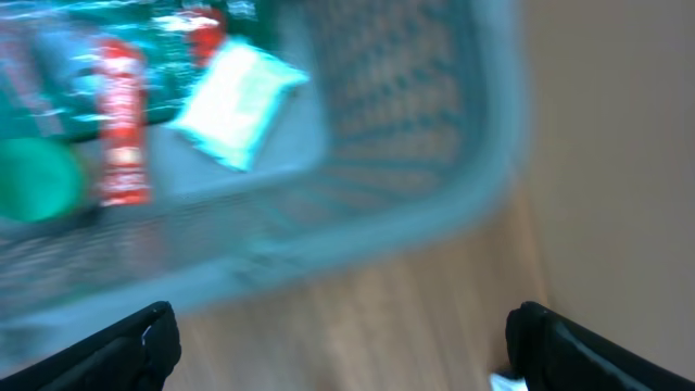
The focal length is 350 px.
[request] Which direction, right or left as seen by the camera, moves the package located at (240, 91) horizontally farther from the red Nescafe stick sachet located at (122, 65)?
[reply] Right
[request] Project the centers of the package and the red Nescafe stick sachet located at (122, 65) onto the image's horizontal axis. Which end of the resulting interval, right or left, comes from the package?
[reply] Right
